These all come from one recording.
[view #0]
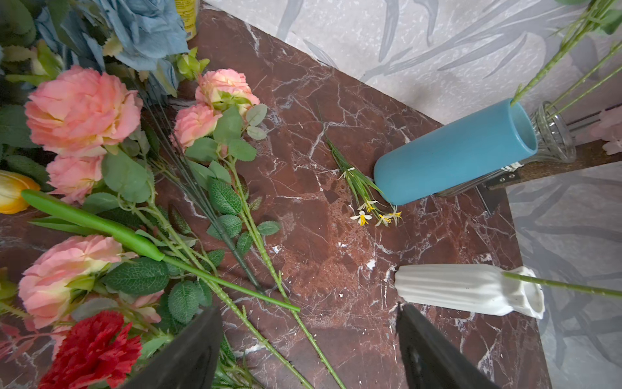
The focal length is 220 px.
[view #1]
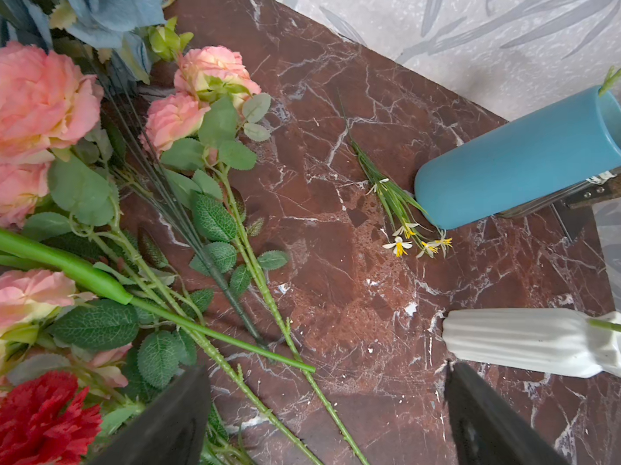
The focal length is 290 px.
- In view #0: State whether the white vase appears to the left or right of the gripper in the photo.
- Right.
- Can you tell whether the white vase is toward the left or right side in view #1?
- Right.
